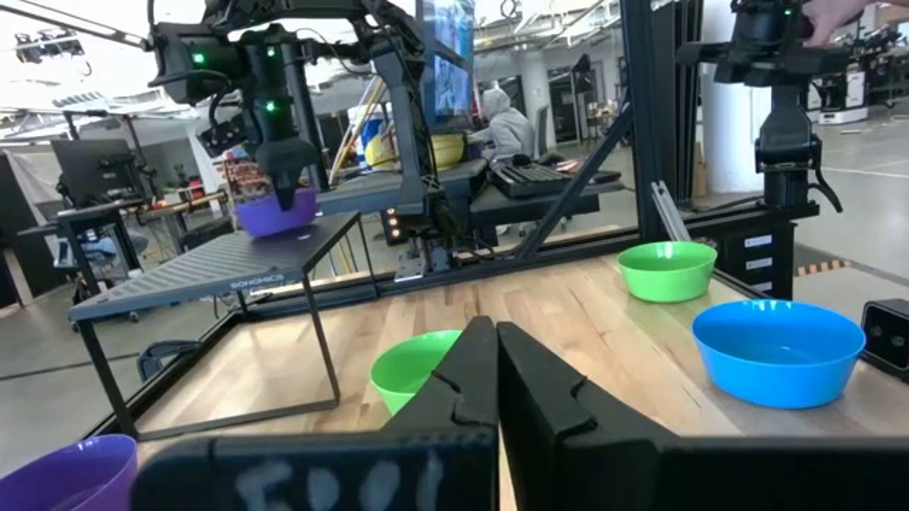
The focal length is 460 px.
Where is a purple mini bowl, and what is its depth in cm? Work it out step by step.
Location: (263, 219)
Opposite edges: (241, 223), (316, 202)
Size in the image = √((316 - 241)² + (223 - 202)²) = 78 px
Real size ≈ 10.5 cm
Distance = focal length · real size / size in the image = 460 · 10.5 / 78 = 61.9 cm
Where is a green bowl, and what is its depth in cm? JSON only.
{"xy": [405, 364], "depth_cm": 46.7}
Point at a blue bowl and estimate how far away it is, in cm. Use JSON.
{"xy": [781, 347], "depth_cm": 40.6}
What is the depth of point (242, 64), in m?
0.507
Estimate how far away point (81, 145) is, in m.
3.379
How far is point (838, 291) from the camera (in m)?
2.021
